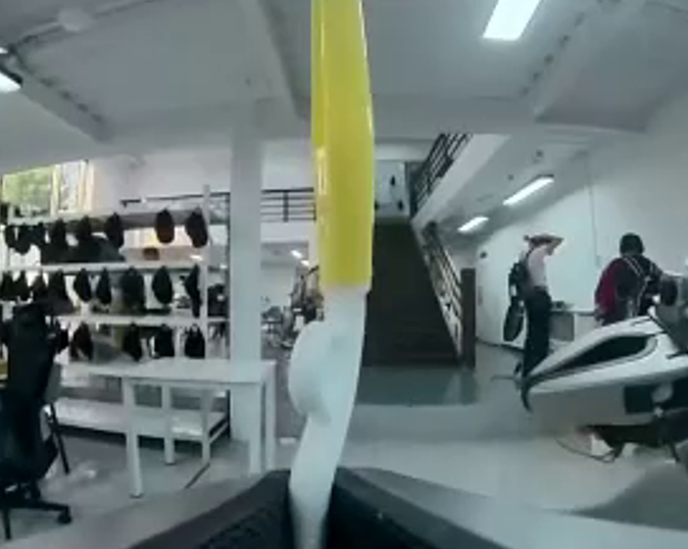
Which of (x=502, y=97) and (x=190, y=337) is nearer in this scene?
(x=190, y=337)

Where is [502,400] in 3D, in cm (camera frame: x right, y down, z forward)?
(140.2, 109.4, 317.9)

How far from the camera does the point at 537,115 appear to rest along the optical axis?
9.907 ft

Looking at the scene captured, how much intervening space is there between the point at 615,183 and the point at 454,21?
9.234 ft

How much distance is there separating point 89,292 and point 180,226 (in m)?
0.92

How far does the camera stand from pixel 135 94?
2780 mm

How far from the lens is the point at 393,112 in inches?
122.65

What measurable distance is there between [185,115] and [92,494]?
10.194ft

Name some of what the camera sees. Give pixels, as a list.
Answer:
- brush (342,130)

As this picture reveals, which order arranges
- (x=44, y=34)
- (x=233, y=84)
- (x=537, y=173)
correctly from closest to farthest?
(x=44, y=34) < (x=233, y=84) < (x=537, y=173)

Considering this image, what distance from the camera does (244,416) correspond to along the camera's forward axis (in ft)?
9.27

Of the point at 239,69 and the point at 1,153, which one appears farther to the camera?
the point at 1,153

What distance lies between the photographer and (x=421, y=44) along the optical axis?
94.18 inches

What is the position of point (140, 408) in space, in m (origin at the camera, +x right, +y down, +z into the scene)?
(-1.745, 1.169, 2.900)

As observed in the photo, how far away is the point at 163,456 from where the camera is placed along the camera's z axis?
2390 millimetres

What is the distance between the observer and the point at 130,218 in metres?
2.65

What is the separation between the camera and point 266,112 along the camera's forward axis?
3157mm

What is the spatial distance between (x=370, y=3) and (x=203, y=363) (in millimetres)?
2458
